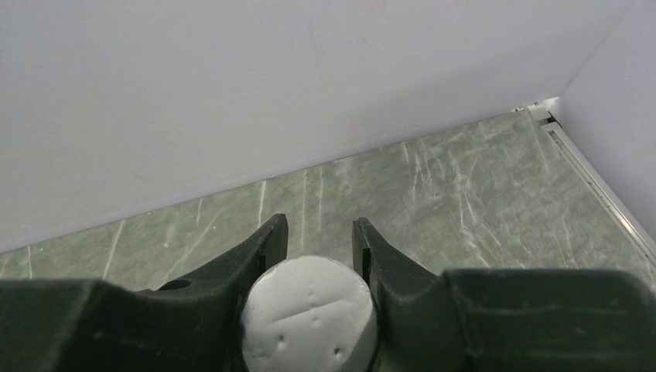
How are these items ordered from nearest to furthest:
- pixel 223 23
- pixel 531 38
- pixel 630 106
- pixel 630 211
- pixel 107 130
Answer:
pixel 223 23
pixel 107 130
pixel 531 38
pixel 630 106
pixel 630 211

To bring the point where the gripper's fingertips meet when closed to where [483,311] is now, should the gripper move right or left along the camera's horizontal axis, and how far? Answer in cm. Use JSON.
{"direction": "right", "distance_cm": 2.0}

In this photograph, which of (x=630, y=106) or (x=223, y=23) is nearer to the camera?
(x=223, y=23)

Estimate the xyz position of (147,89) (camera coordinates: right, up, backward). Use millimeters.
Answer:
(-136, 69, -243)

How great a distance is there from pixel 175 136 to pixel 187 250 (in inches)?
4.48

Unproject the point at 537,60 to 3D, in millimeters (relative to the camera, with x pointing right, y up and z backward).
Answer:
(212, 129, -346)

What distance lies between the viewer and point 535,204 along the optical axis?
34.3cm

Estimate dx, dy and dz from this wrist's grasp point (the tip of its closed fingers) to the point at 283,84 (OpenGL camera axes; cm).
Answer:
(-3.6, 10.1, -12.8)

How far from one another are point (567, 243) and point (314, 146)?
0.267 m

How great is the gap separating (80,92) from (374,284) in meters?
0.253

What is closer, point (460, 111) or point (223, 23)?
point (223, 23)

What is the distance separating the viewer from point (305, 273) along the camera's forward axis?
85mm

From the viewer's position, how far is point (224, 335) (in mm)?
68

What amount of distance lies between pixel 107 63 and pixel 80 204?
16.8 cm

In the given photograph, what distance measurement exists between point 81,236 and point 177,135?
0.533ft

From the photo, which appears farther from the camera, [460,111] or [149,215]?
[460,111]

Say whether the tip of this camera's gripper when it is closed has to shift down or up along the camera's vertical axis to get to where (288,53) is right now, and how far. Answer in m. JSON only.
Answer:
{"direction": "up", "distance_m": 0.118}

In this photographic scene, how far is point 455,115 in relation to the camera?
0.384m

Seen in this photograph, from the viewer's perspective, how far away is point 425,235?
32.9cm

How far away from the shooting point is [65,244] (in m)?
0.333

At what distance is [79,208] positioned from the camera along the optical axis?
0.322m

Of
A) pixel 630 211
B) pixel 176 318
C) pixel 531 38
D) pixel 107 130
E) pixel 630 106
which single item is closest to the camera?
pixel 176 318

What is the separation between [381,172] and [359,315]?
294 millimetres

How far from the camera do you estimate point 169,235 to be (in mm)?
335

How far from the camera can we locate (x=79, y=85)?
0.741 feet

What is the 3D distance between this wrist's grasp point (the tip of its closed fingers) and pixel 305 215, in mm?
195

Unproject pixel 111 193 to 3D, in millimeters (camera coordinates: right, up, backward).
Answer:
(-213, -9, -319)
